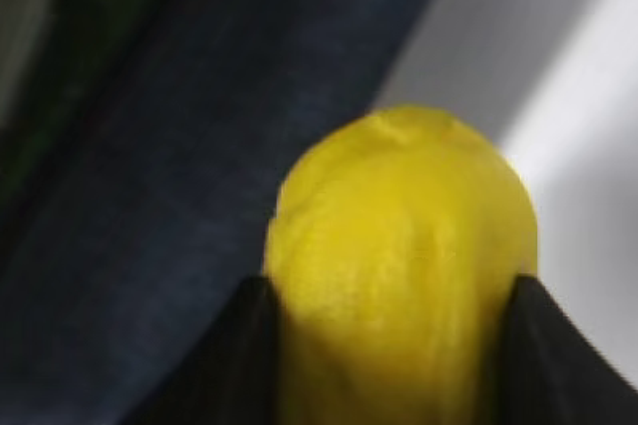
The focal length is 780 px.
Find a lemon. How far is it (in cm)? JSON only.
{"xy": [402, 237], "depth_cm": 10.2}
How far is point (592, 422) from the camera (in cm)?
7.9
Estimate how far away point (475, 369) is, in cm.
10.2
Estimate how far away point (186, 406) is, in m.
0.081
